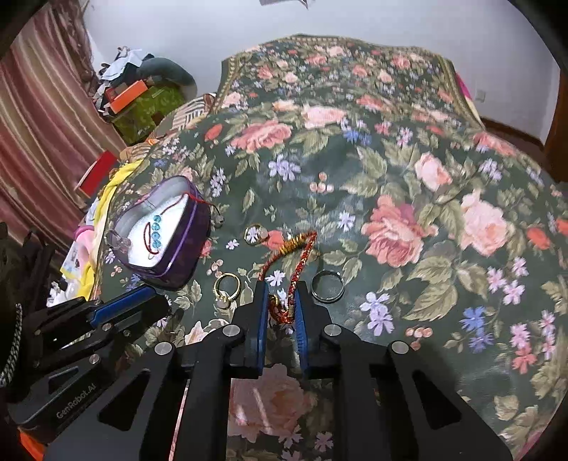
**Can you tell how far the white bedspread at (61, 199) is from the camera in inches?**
not visible

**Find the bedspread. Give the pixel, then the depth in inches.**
(408, 177), 5.9 inches

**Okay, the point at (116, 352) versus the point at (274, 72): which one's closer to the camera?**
the point at (116, 352)

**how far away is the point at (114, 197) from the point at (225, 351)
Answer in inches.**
13.5 inches

